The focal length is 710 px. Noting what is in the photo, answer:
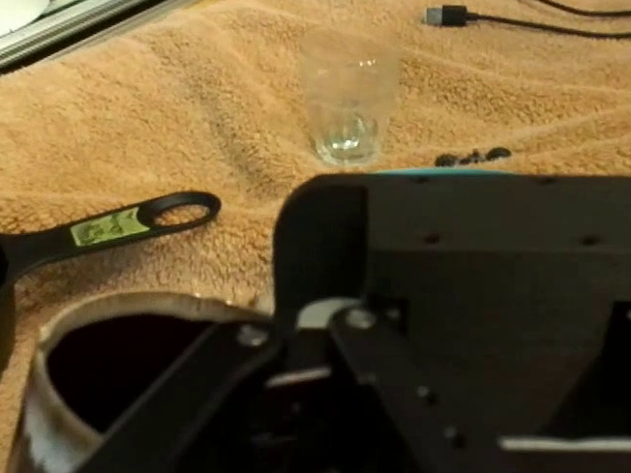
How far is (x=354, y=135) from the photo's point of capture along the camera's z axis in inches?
14.38

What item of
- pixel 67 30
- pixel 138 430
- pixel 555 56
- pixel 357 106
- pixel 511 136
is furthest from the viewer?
pixel 67 30

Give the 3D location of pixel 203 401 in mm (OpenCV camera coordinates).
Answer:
(-16, 23, 103)

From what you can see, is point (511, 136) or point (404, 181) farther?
point (511, 136)

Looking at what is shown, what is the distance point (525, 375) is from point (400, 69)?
32.3cm

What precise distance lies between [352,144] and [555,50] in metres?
0.189

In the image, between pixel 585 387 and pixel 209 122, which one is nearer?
pixel 585 387

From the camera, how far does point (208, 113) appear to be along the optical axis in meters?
0.408

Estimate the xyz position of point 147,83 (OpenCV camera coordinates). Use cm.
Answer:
(-10.4, -9.5, 44.3)

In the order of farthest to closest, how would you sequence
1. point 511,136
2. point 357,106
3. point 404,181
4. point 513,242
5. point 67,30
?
1. point 67,30
2. point 511,136
3. point 357,106
4. point 404,181
5. point 513,242

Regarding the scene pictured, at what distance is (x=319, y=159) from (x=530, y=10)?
10.16 inches

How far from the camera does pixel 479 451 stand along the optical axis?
8.6cm

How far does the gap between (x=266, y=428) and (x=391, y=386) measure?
0.028 meters

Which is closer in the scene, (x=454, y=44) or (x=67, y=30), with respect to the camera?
(x=454, y=44)

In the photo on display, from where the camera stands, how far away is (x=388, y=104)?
1.214 ft

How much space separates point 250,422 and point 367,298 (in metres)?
0.035

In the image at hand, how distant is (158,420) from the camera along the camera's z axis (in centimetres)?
10.0

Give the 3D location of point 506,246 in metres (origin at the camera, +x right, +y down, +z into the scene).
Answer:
(0.036, 0.002, 0.133)

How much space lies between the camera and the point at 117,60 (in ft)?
1.531

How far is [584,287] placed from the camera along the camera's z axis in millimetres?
133

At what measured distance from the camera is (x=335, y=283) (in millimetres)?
158

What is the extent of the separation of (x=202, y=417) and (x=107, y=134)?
328mm

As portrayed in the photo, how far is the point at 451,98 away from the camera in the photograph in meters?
0.414
